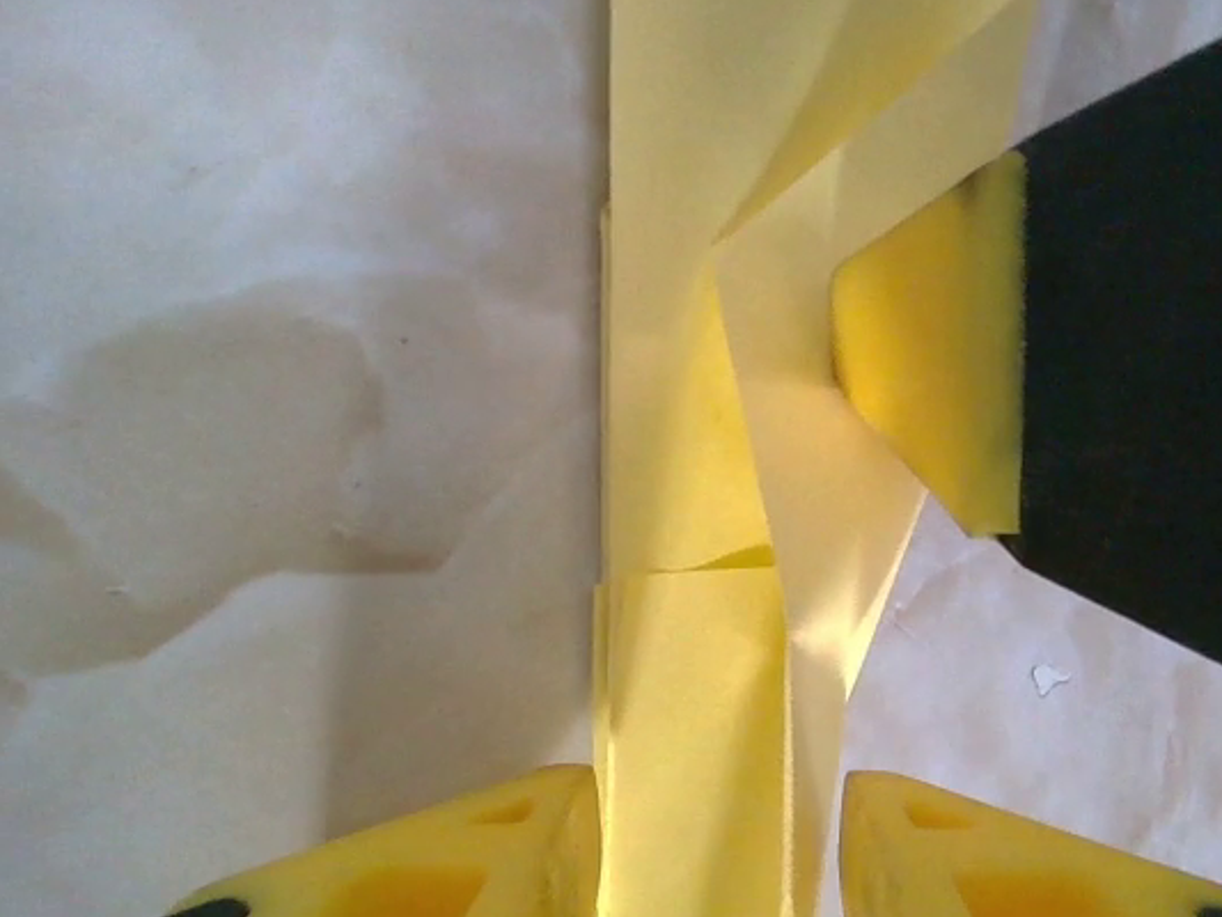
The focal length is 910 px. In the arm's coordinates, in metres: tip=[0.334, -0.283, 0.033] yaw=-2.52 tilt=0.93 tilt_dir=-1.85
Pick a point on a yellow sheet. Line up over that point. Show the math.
Yellow sheet: pixel (812, 76)
Spot straight below the gripper: (620, 784)
Offset right in the image ~ 0.030 m
Offset up in the image ~ 0.095 m
Image right, in the arm's axes = (cos(yaw), sin(yaw)) = (cos(-2.52), sin(-2.52)) = (-0.813, -0.582)
Image up, in the arm's axes = (-sin(yaw), cos(yaw)) = (0.582, -0.813)
Move = offset right * image right + offset up * image up = 0.030 * (-0.813, -0.582) + 0.095 * (0.582, -0.813) = (0.031, -0.095) m
Target = tip + move = (0.334, -0.283) + (0.031, -0.095) = (0.365, -0.378) m
Distance to move = sqrt(0.031**2 + (-0.095)**2) = 0.100 m
Lined up before moving (within 0.02 m)? 0.100 >= 0.02, so no
